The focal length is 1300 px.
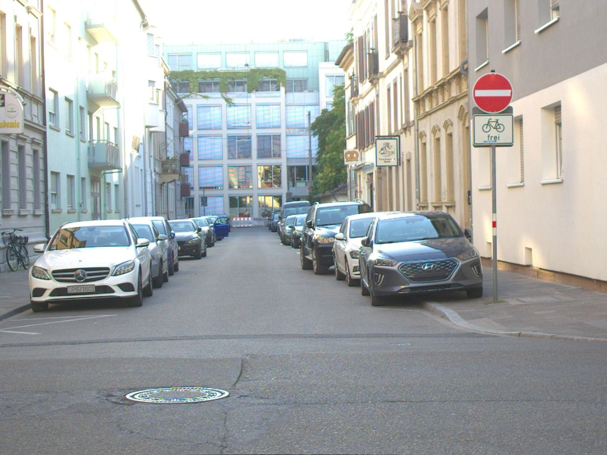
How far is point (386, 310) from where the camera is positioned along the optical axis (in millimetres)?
20057

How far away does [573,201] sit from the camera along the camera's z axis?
72.2 feet

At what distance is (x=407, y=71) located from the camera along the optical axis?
158 ft

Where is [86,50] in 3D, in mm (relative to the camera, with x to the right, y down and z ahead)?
(-8146, -6618, 48712)

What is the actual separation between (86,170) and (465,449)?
4122 cm

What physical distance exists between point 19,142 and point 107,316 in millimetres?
16755

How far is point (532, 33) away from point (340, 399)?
58.0 ft

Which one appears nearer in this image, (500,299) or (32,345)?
(32,345)

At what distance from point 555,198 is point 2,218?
1550 cm

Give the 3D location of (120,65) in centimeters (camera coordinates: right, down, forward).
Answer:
(-856, -754, 6077)

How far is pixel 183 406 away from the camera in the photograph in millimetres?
9409

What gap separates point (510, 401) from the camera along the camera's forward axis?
9.64 meters

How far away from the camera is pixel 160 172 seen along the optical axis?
79025mm

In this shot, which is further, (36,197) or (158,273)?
(36,197)

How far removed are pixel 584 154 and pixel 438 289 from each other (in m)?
3.40

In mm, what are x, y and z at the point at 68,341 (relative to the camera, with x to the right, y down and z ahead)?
(-2864, 1384, 15830)

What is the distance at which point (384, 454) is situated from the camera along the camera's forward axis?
7696 millimetres

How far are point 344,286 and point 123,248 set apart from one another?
6.21 metres

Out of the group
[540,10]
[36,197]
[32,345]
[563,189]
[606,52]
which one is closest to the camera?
[32,345]

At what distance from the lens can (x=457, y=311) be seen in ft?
61.6

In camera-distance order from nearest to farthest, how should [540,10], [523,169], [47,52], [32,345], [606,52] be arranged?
[32,345] < [606,52] < [540,10] < [523,169] < [47,52]

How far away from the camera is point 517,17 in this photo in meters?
26.4

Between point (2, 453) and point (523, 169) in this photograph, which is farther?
point (523, 169)
